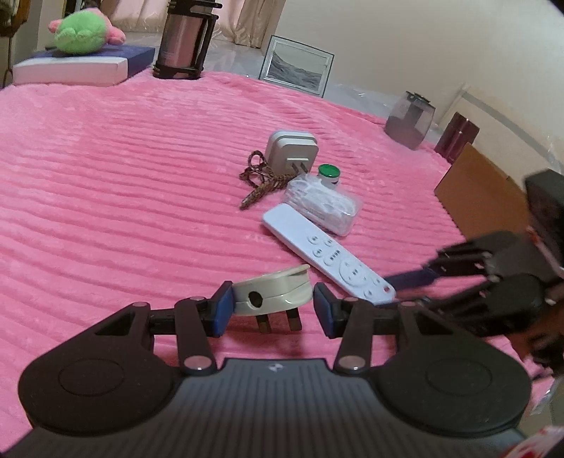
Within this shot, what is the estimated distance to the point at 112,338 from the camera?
0.063 m

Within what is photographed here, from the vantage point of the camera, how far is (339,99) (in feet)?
2.947

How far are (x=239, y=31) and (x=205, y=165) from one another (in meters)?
1.866

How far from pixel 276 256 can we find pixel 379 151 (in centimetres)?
41.6

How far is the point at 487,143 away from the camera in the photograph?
109.6cm

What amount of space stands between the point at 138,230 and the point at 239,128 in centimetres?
26.6

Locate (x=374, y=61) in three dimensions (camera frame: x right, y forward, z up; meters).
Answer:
(0.563, 1.206, 0.915)

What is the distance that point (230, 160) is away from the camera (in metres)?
0.336

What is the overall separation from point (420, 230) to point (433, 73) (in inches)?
59.75

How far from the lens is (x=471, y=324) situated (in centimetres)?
12.5

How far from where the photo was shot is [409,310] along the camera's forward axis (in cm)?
8.7

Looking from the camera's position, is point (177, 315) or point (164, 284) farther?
point (164, 284)

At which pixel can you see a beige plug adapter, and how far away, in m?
(273,290), 0.129 m

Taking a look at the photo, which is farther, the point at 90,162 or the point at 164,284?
the point at 90,162

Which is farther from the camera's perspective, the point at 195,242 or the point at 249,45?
the point at 249,45

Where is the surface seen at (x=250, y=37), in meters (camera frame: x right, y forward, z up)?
(-0.183, 1.604, 1.392)

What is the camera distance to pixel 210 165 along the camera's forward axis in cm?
31.5

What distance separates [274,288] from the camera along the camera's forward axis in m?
0.129
